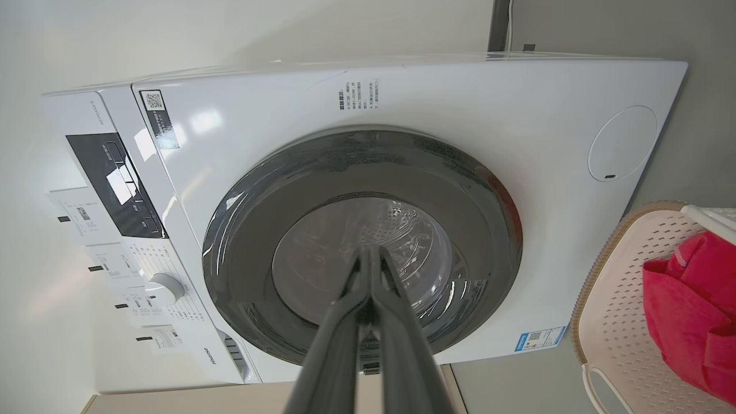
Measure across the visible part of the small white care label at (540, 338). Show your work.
Real size ≈ 9.5 cm
Edges: (517, 343), (562, 335)
Size in pixels = sqrt((562 - 517)^2 + (343 - 335)^2) = 46 px
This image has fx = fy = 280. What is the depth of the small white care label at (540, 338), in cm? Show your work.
Depth = focal length * real size / size in pixels = 280 * 9.5 / 46 = 57.8 cm
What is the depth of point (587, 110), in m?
0.336
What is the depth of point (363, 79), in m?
0.313
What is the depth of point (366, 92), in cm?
32.0
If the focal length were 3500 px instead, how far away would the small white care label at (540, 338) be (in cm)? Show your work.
Depth = focal length * real size / size in pixels = 3500 * 9.5 / 46 = 722.8 cm
